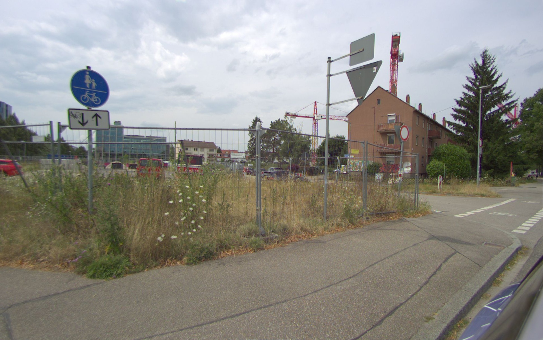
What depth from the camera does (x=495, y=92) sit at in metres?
40.5

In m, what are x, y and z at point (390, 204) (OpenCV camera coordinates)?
(3.72, 1.08, 8.50)

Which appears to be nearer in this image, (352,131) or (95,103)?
(95,103)

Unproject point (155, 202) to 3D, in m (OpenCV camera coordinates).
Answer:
(-1.95, 0.59, 4.89)

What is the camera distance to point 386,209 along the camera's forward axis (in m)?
8.02

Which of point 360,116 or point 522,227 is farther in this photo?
point 360,116

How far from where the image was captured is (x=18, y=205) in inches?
224

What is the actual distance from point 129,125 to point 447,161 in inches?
1678

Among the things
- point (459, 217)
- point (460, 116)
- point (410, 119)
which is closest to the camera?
point (459, 217)

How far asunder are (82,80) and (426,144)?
47.2m

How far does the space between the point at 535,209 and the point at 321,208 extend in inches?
437

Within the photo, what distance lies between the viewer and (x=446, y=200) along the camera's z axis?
48.9ft

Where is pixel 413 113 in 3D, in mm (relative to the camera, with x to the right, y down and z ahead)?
(19668, -6887, 37863)

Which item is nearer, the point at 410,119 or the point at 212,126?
the point at 212,126

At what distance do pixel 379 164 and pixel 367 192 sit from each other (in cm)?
3101

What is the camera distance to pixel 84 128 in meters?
4.59

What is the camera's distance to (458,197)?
16816 millimetres

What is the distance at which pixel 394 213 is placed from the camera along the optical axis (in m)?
7.82

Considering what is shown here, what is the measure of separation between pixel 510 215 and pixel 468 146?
127 feet

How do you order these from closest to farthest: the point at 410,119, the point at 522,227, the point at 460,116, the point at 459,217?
the point at 522,227, the point at 459,217, the point at 410,119, the point at 460,116

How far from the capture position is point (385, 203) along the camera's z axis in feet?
25.7

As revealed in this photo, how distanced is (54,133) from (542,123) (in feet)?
200

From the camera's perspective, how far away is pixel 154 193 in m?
5.37
